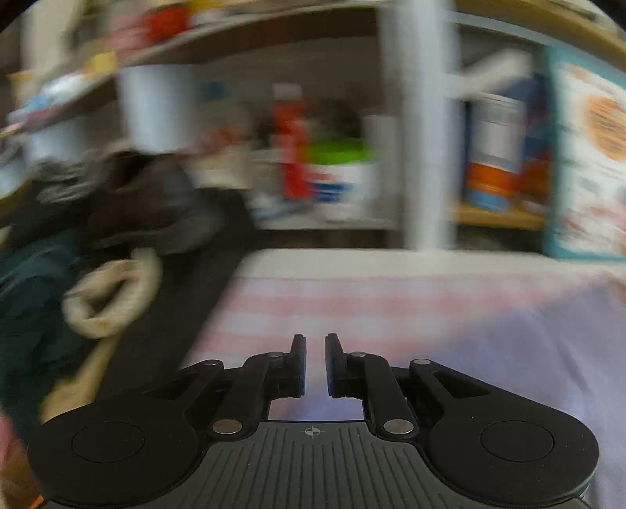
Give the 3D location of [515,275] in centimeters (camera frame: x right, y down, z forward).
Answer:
(21.9, 0.5, 26.5)

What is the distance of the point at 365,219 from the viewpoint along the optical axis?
383 mm

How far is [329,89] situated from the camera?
18.09 inches

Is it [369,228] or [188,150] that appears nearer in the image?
[369,228]

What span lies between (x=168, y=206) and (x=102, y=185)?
0.100 meters

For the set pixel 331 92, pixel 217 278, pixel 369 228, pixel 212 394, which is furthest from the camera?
pixel 331 92

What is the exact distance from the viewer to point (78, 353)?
0.190 m

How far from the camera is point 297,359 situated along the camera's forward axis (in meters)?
0.103

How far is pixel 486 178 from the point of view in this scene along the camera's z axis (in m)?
0.290

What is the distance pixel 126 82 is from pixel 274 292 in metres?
0.393

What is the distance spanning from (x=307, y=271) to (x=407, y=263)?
0.355ft

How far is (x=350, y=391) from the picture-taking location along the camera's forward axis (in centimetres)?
9.4

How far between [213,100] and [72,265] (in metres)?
0.464

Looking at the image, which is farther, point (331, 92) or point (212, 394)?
point (331, 92)

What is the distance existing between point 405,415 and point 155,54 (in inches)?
20.07

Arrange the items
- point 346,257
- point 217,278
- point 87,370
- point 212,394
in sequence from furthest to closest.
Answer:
point 346,257, point 217,278, point 87,370, point 212,394

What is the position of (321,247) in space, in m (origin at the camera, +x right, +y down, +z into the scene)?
(0.009, -0.028, 0.360)

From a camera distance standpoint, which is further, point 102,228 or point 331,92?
point 331,92

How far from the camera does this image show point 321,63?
0.447 m

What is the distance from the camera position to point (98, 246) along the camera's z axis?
0.872 ft

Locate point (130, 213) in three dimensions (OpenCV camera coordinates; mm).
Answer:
(-179, -56, 241)

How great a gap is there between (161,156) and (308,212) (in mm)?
228

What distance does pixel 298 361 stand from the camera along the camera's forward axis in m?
0.102
